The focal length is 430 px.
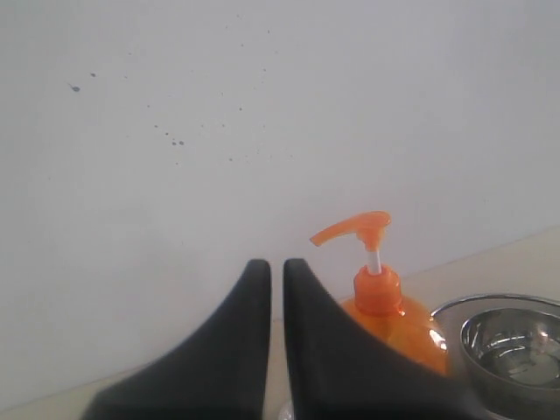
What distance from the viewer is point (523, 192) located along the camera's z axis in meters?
0.791

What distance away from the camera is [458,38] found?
2.145ft

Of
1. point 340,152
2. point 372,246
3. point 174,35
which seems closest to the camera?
point 372,246

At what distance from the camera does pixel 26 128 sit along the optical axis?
50.2cm

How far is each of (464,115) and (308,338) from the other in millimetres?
705

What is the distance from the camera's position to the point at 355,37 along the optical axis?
1.973ft

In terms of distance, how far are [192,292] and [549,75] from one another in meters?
0.680

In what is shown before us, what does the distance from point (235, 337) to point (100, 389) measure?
63.8cm

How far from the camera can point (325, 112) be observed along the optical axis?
2.033 feet

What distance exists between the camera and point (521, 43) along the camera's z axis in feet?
2.272

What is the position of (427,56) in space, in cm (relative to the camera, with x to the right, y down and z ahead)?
(22.2, -20.0, 64.6)

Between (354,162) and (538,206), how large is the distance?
1.331ft

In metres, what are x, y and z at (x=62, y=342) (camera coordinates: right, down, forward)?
(-0.294, 0.207, 0.592)

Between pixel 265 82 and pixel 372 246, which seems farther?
pixel 265 82

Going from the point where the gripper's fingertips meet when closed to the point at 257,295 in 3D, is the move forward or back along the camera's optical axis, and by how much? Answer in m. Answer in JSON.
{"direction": "back", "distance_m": 0.027}

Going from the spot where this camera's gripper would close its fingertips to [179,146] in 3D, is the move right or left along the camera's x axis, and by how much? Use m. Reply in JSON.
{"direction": "left", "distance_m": 0.131}

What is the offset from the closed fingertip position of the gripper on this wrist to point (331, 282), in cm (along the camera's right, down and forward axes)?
(8.6, 12.0, 59.4)

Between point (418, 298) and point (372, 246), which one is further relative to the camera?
point (418, 298)

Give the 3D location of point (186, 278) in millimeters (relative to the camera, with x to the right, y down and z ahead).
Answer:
(-132, 127, 624)

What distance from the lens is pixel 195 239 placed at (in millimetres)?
610

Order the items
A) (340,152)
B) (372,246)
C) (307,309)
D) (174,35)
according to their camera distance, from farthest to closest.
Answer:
1. (340,152)
2. (174,35)
3. (372,246)
4. (307,309)

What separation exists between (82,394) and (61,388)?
0.033 metres

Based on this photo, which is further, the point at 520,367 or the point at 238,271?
the point at 238,271

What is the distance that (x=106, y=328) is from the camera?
1.991ft

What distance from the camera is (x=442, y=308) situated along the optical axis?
0.598m

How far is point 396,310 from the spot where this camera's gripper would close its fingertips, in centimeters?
25.3

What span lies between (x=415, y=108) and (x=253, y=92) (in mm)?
260
